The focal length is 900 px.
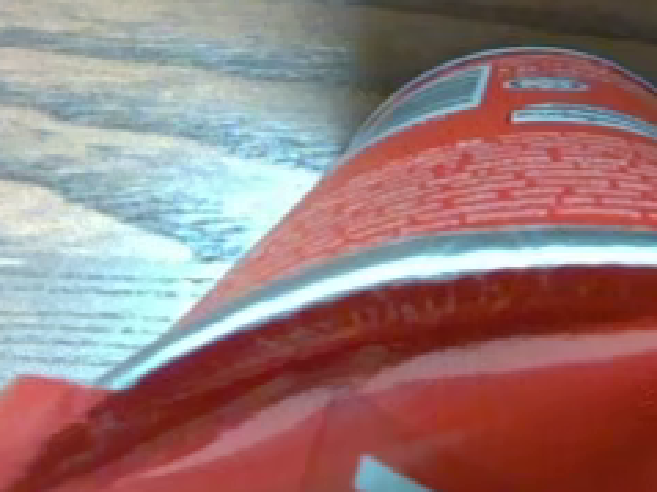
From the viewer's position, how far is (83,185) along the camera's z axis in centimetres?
16.0

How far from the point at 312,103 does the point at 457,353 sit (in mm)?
103

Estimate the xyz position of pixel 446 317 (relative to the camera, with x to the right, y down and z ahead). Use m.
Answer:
(0.007, 0.004, 0.049)

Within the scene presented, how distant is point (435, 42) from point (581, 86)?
0.037 metres

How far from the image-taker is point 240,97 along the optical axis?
0.492 ft

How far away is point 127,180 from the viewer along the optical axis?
15.8 centimetres

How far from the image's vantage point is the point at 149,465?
0.174ft

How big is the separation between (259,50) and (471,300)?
0.106 m

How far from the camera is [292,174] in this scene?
0.152 metres

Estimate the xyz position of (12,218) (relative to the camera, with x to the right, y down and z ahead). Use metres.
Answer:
(-0.051, -0.005, 0.165)

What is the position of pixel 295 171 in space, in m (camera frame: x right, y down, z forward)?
(-0.005, -0.012, 0.151)

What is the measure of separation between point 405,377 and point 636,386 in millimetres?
12

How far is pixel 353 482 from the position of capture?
0.160 ft

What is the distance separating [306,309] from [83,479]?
0.051 ft

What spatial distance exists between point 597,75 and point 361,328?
0.084m

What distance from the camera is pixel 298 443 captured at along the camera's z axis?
0.165ft

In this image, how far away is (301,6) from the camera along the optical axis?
143mm

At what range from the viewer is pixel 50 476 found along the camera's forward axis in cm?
5.5
